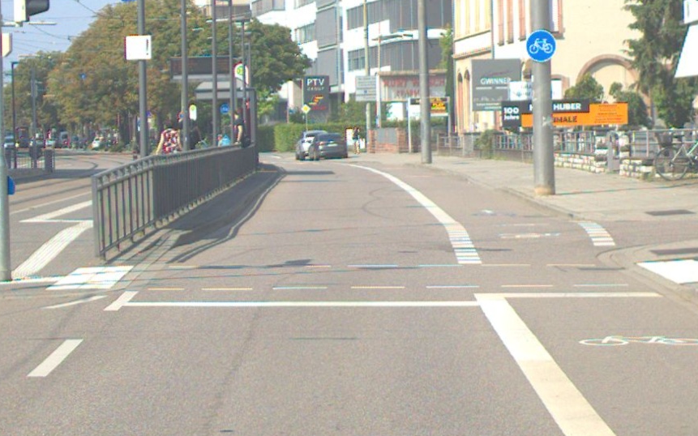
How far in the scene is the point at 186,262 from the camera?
3157 cm

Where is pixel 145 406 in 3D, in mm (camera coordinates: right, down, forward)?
(-1151, 1057, 15743)

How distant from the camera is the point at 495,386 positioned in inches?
673

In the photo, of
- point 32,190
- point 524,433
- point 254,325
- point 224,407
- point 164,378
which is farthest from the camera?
point 32,190

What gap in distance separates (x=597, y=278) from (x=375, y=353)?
377 inches

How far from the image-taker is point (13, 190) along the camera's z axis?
25866 mm

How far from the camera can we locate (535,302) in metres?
24.7

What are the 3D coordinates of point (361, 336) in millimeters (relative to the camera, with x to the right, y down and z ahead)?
(91, 889, 21023)

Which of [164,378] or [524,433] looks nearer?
[524,433]

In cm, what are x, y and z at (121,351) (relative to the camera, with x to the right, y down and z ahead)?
(-161, 94, 1967)

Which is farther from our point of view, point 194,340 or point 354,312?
point 354,312

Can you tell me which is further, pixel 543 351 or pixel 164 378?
pixel 543 351

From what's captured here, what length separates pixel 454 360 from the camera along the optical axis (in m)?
19.1

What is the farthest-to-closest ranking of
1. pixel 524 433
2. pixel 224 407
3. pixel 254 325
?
1. pixel 254 325
2. pixel 224 407
3. pixel 524 433

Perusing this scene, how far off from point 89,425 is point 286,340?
19.8 feet

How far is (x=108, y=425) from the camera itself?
575 inches

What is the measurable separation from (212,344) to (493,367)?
8.96 feet

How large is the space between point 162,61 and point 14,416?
71.6 ft

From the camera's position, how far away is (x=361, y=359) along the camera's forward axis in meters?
19.0

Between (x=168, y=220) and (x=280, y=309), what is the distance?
1048 cm

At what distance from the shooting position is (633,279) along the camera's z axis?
1127 inches

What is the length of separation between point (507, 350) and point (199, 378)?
9.88 ft

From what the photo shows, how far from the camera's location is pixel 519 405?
15.9 meters
